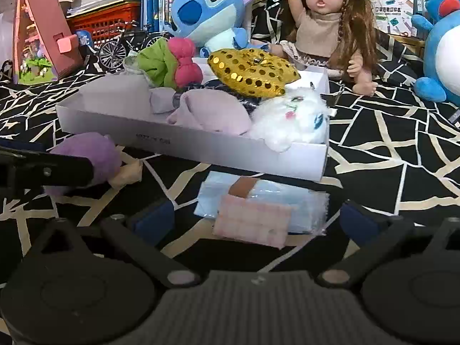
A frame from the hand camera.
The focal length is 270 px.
How long do you think the pale pink cloth at (243,219) is? -> 1.7 inches
What's the camera's distance to the box at (148,130)? -> 8.8 inches
Between the box at (148,130) and the pale pink cloth at (243,219), how far is it? -> 5.0 inches
Could you estimate how far the pale pink cloth at (243,219) is from the camera? -> 6.0 inches
